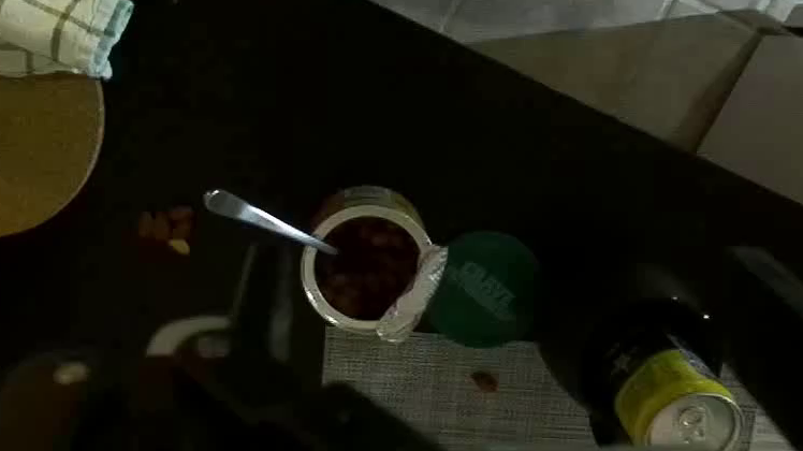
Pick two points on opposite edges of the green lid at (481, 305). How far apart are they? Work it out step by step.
Physical size: about 8.6 cm
Edges: (468, 346), (506, 235)
Size in pixels = sqrt((506 - 468)^2 + (346 - 235)^2) = 117 px
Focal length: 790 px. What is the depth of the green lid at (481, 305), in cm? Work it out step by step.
Distance from the camera = focal length * physical size / size in pixels = 790 * 8.6 / 117 = 58.1 cm
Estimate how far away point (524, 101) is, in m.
0.538
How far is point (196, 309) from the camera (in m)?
0.570
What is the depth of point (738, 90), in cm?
125.8
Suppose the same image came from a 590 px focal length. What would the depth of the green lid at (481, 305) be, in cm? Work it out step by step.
Distance from the camera = focal length * physical size / size in pixels = 590 * 8.6 / 117 = 43.4 cm
